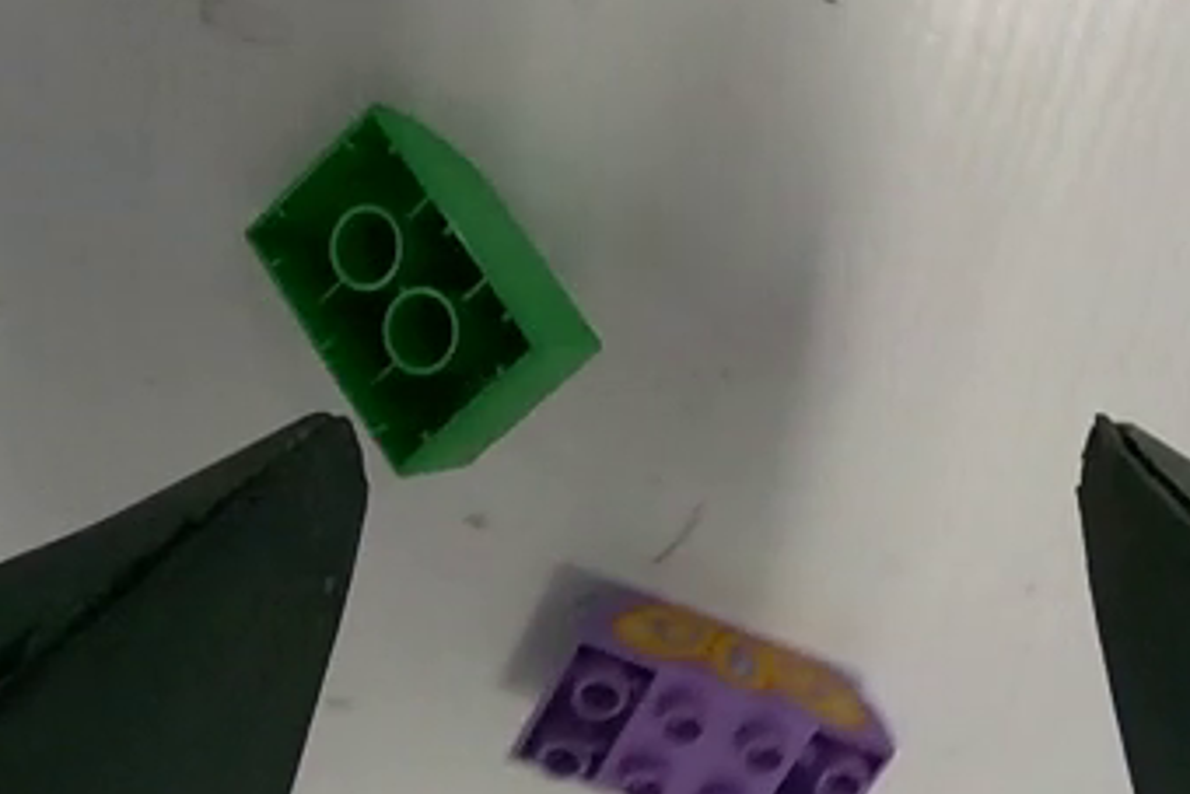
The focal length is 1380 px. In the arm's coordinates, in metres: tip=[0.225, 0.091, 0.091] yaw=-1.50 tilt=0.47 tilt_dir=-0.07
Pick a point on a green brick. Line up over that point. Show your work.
Green brick: pixel (442, 323)
Where the gripper would land: (703, 189)
Gap right in the image ~ -0.040 m
Gap up in the image ~ -0.015 m
Image right, in the arm's axes = (cos(yaw), sin(yaw)) = (cos(-1.50), sin(-1.50)) = (0.071, -0.997)
Image up, in the arm's axes = (-sin(yaw), cos(yaw)) = (0.997, 0.071)
Move = gap right * image right + gap up * image up = -0.040 * (0.071, -0.997) + (-0.015) * (0.997, 0.071) = (-0.018, 0.039) m
Goal = tip + move = (0.225, 0.091) + (-0.018, 0.039) = (0.207, 0.130) m
Distance to move = sqrt((-0.018)**2 + 0.039**2) = 0.043 m
Already lined up (within 0.02 m)? 0.043 >= 0.02, so no
